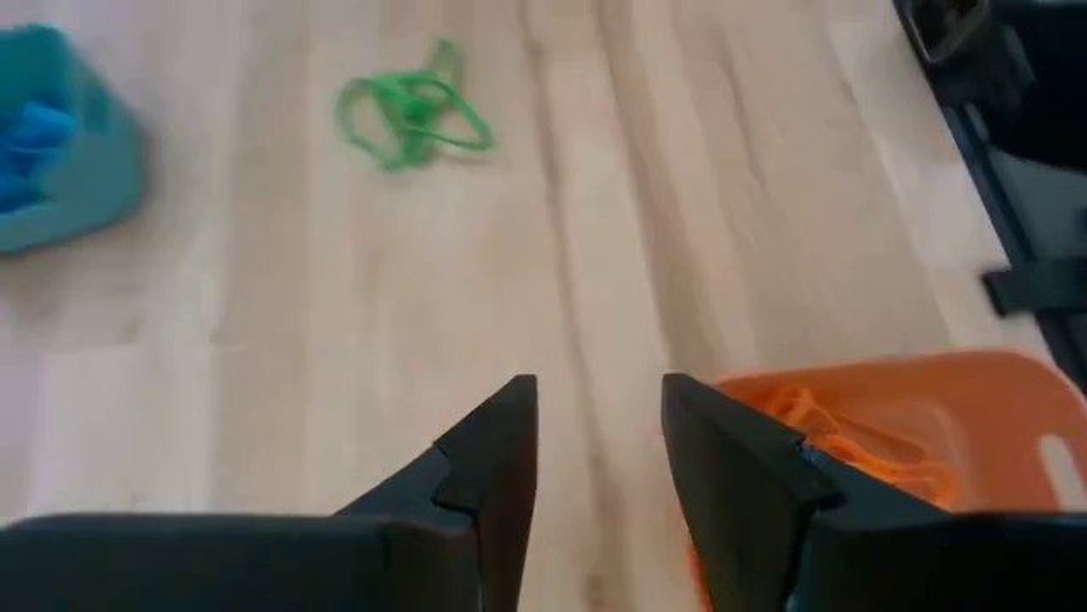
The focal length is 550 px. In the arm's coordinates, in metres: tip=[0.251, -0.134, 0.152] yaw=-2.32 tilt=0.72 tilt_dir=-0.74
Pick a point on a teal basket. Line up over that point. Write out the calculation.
Teal basket: at (89, 181)
Going straight down, the gripper lands at: (575, 475)
Gap right in the picture ≈ -0.254 m
Gap up in the picture ≈ 0.146 m
Picture right, in the arm's axes = (cos(yaw), sin(yaw)) = (cos(-2.32), sin(-2.32)) = (-0.681, -0.732)
Picture up, in the arm's axes = (-sin(yaw), cos(yaw)) = (0.732, -0.681)
Move = gap right × picture right + gap up × picture up = -0.254 × (-0.681, -0.732) + 0.146 × (0.732, -0.681) = (0.280, 0.087) m
Goal = tip + move = (0.251, -0.134) + (0.280, 0.087) = (0.531, -0.047) m
Distance to move = √(0.280² + 0.087²) = 0.293 m
Lined up to begin with (within 0.02 m)? 0.293 ≥ 0.02, so no
